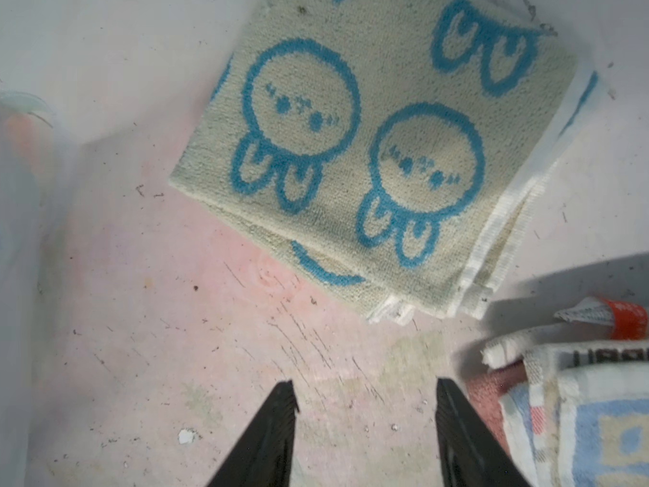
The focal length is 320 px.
am I lined up on the towel @ (396, 110) to within 4.5 cm
No.
How far does the hand need to go straight ahead to be even with the towel @ (396, 110)? (Unit: cm) Use a full sentence.
The approach depth from the fingertips to the towel @ (396, 110) is about 8 cm.
